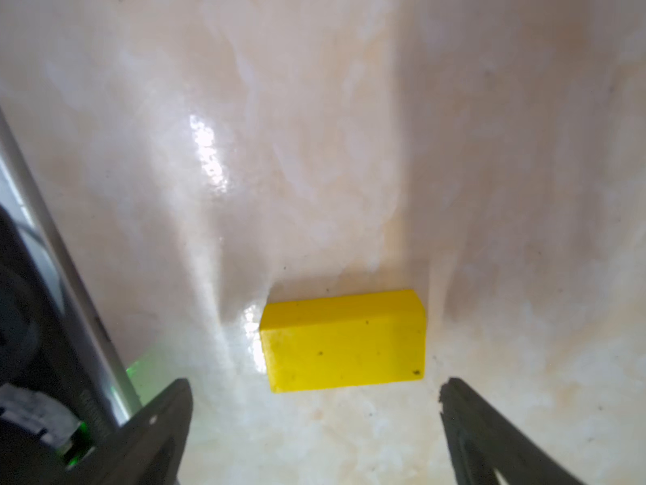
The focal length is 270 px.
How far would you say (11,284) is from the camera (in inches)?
3.93

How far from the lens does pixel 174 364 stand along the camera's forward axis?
0.122 metres

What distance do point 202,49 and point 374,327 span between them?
10.1cm

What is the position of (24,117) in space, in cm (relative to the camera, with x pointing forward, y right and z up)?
(8.6, -9.8, 3.8)

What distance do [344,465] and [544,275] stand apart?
13.0 cm

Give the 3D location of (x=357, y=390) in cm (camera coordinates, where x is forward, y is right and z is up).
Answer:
(12.9, 1.6, -6.5)

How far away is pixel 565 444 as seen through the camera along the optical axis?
0.474 feet

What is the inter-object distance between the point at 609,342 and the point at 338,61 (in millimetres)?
156

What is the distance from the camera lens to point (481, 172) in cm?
9.7

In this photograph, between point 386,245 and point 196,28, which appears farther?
point 386,245

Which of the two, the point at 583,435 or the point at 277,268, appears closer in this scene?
the point at 277,268

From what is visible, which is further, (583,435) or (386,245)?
(583,435)

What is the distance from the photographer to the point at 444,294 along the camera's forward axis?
0.113m

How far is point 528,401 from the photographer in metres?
0.134

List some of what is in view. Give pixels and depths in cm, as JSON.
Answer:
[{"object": "metal frame rail", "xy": [49, 235], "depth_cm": 10.0}]

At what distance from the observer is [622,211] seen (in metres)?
0.103

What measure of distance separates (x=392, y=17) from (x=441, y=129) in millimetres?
34

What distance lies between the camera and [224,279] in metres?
0.108
